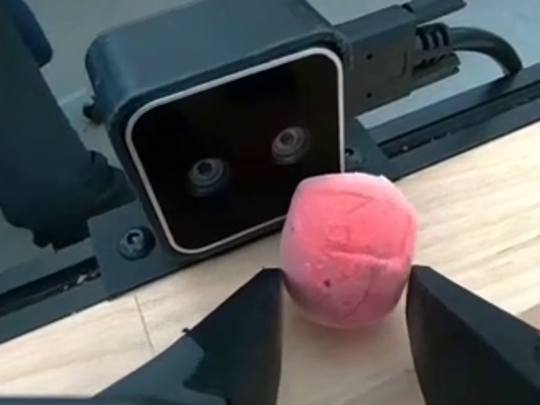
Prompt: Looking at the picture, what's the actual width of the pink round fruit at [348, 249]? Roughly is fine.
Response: 1 in

